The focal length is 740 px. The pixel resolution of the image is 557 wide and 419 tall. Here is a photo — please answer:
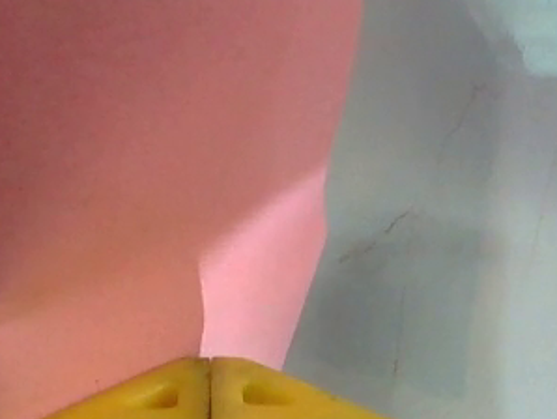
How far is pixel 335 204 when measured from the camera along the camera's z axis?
5.35 inches

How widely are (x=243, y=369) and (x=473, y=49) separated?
0.13 m

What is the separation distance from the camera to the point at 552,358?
340 millimetres

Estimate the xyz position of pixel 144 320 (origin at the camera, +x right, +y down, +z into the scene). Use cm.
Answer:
(-1.6, 1.3, 8.9)

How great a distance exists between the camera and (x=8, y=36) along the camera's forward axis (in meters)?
0.07

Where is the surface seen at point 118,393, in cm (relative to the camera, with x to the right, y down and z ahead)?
(-1.8, 2.0, 8.2)

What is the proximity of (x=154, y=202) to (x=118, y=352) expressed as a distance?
0.70 inches

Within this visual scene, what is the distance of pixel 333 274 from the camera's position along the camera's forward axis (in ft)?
0.46

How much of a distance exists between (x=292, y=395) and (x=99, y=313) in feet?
0.07

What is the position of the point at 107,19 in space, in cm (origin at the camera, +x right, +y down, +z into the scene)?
(-1.8, -2.0, 7.5)

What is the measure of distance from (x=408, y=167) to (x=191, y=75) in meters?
0.09

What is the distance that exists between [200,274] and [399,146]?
0.07 meters

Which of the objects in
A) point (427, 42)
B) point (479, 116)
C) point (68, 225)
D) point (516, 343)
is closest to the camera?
point (68, 225)

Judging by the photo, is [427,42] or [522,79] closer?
[427,42]

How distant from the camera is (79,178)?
0.08 m

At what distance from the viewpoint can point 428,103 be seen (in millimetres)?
171

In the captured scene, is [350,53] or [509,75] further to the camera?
[509,75]

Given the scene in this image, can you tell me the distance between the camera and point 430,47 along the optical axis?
0.551ft

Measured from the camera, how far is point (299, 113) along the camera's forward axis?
11.1cm

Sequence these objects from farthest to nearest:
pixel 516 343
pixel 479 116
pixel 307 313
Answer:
1. pixel 516 343
2. pixel 479 116
3. pixel 307 313

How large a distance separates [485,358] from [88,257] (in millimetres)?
185

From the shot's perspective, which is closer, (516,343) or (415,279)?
(415,279)

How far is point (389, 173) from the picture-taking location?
15.6 centimetres
